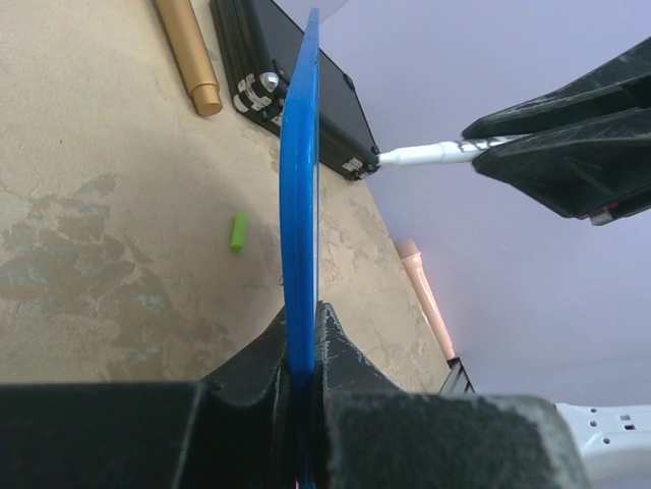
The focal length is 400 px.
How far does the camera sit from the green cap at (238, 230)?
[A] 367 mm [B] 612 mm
A

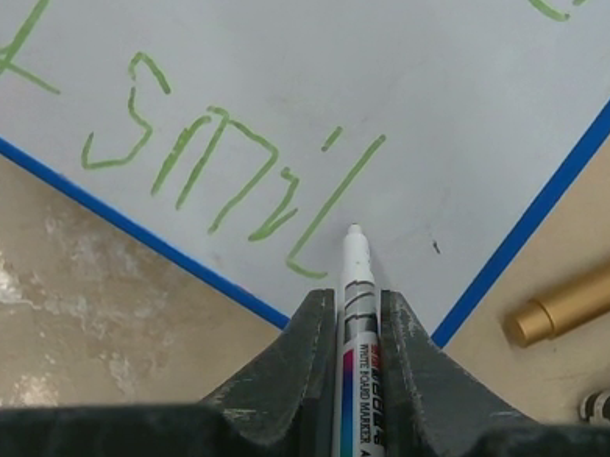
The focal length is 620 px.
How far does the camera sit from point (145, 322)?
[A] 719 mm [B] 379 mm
B

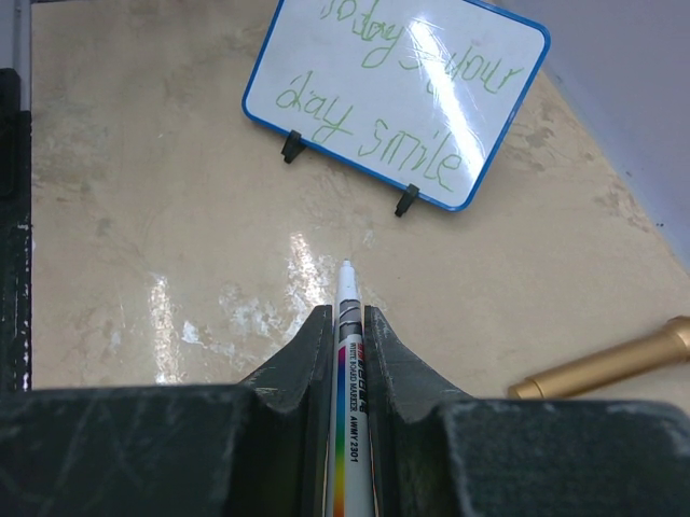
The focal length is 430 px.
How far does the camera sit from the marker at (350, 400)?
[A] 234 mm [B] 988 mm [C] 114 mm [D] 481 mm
C

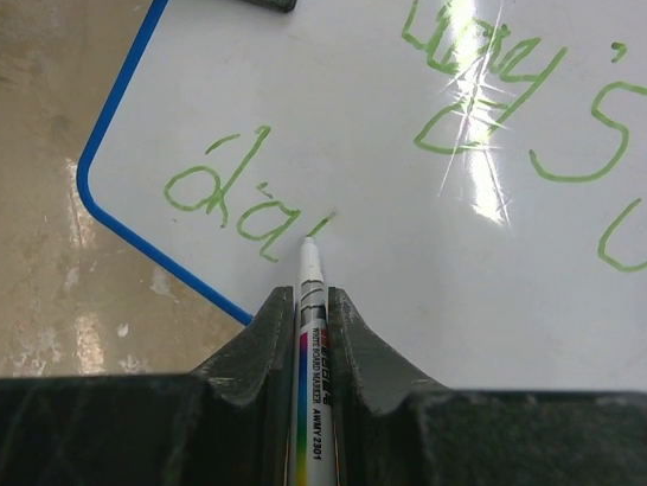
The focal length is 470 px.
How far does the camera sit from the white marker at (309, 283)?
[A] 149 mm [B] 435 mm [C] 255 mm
A

